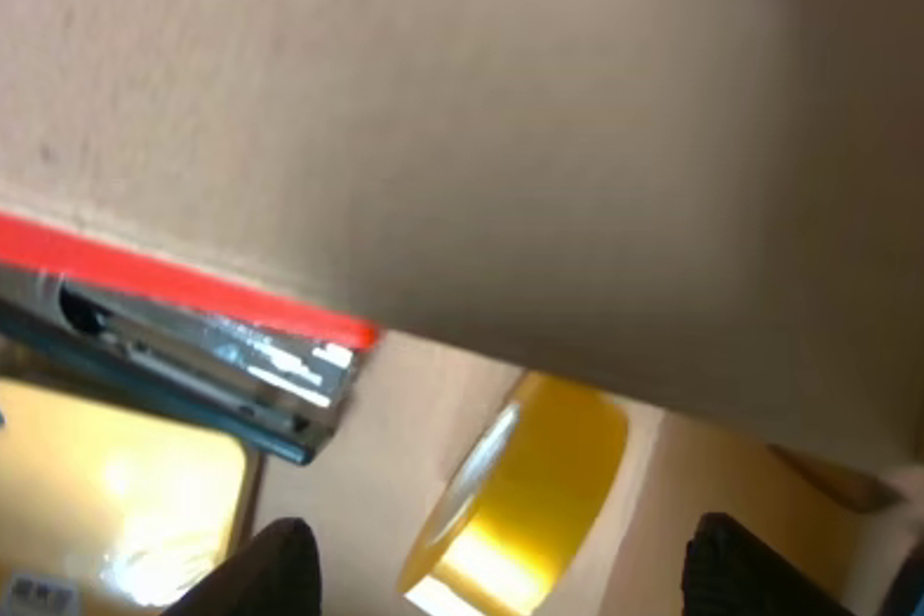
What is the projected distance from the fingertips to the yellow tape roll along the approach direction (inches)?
1.5
